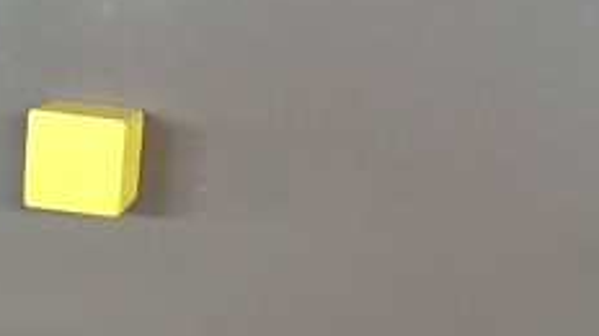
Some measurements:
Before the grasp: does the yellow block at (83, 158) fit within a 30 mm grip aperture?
no
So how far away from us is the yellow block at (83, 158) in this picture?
about 495 mm
